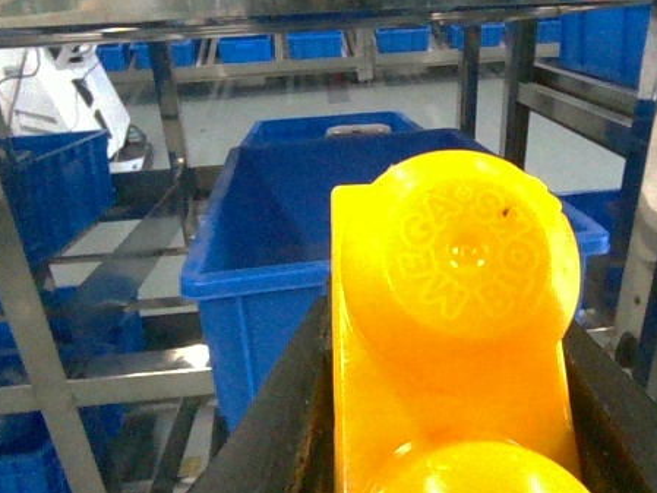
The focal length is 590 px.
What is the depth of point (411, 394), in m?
0.071
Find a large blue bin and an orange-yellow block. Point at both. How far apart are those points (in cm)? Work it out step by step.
Large blue bin: at (242, 280), depth ≈ 45.4 cm
Orange-yellow block: at (457, 258), depth ≈ 6.7 cm
Difference across the image ≈ 12.9 cm
Depth difference = 45.4 - 6.7 = 38.7 cm
Distance = sqrt(difference across the image^2 + depth difference^2) = sqrt(12.9^2 + 38.7^2) = 40.8 cm
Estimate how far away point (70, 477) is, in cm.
65.8
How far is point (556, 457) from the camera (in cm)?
7.1
